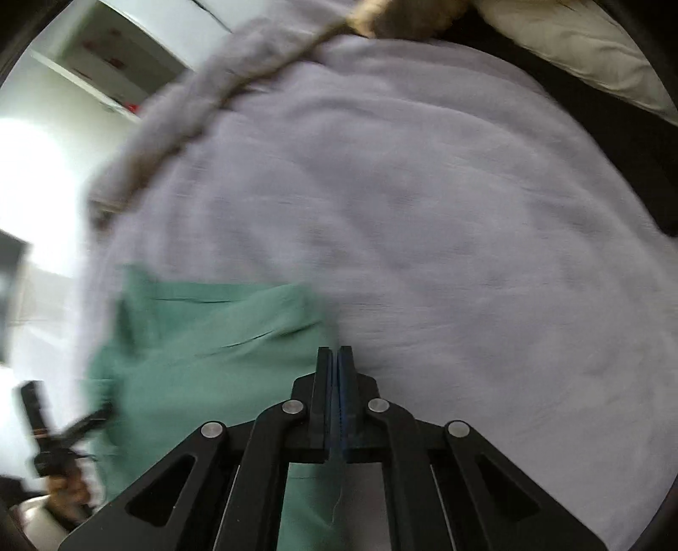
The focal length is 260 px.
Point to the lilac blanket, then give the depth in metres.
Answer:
(445, 254), 0.127 metres

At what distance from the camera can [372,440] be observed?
0.219 ft

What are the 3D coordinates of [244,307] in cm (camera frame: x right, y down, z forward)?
(-5.4, 1.2, 15.3)

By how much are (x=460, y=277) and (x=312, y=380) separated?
8.6cm

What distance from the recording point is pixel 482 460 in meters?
0.052

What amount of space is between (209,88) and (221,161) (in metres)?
0.276

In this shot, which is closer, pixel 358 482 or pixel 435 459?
pixel 435 459

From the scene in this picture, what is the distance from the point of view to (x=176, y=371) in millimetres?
163

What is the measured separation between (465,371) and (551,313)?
0.054 m

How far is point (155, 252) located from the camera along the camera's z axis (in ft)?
0.845

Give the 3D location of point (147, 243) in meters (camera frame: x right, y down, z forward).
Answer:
(-0.248, -0.060, 0.282)

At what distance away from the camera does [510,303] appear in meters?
0.106

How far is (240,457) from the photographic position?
0.062 m

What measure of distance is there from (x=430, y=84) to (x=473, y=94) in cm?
4.0

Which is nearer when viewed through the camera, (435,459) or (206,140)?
(435,459)

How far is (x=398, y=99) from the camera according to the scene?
0.170 meters

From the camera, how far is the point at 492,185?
12.4 centimetres

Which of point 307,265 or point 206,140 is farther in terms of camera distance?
point 206,140
